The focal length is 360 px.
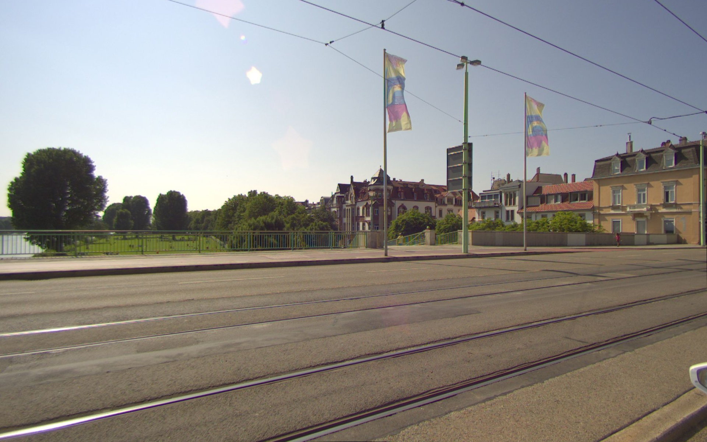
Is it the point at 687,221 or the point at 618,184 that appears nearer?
the point at 687,221

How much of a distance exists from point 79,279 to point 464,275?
1067cm

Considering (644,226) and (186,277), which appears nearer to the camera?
(186,277)

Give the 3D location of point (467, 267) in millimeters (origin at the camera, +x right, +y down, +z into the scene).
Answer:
(4045, 1534, 13237)

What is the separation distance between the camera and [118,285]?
871cm

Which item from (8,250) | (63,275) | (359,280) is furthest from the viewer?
(8,250)

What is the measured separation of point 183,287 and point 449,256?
1351cm

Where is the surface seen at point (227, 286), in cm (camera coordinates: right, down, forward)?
(-317, 149, 895)

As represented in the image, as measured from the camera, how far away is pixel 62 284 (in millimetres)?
9041

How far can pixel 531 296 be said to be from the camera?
7362mm

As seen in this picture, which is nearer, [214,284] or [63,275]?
[214,284]

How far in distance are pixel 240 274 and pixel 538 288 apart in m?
8.14

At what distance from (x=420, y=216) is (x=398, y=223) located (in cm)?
442

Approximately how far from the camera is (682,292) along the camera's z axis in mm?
8097

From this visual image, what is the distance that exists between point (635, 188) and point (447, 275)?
4687cm

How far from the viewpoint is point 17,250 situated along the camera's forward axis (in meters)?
14.5

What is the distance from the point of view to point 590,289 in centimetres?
817

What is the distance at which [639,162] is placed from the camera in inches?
1717

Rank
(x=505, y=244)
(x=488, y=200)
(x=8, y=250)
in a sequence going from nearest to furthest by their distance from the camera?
(x=8, y=250) < (x=505, y=244) < (x=488, y=200)

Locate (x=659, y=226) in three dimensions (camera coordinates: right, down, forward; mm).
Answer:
(35164, 354, 42028)

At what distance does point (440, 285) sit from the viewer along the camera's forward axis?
28.5 ft

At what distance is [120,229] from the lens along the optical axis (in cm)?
1634

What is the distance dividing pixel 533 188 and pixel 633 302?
198 feet
